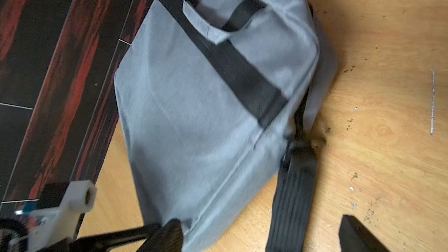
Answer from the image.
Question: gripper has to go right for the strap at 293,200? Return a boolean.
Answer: true

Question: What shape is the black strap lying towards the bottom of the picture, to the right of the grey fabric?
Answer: It is a long, narrow strip.

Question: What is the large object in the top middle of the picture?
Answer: It is a grey bag with black straps.

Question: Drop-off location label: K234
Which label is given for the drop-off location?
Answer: The drop-off location label is K234.

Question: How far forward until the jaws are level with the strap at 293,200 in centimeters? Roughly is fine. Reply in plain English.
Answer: 8 centimeters from the fingertips.

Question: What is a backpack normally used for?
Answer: Carrying belongings

